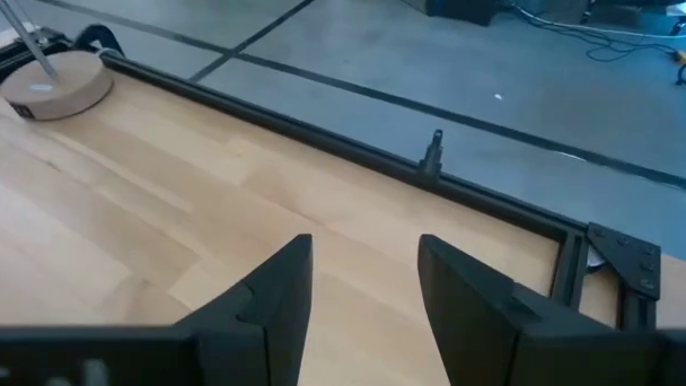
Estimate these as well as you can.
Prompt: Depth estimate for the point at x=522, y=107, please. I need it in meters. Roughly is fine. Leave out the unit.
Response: 1.99

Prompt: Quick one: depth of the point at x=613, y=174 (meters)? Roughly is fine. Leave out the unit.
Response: 1.68

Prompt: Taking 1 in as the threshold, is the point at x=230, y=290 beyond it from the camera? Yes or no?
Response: yes

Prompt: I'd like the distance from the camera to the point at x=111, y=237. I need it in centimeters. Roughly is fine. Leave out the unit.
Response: 39

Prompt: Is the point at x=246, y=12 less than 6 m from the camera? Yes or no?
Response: yes

